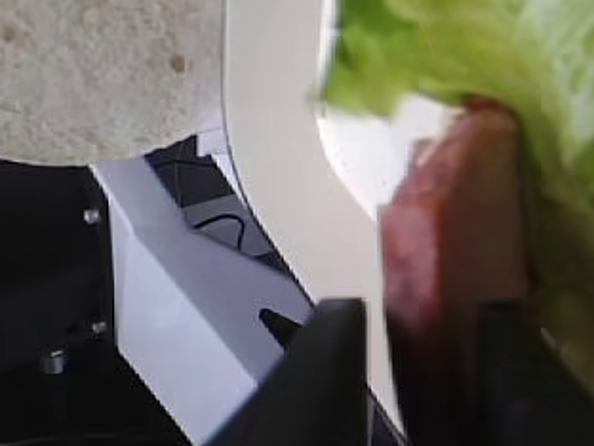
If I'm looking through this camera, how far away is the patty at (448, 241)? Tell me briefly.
Estimated at 110 mm.

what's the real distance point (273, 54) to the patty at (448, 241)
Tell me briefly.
I get 150 mm.

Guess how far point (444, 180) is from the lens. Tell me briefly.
I'd estimate 110 mm.

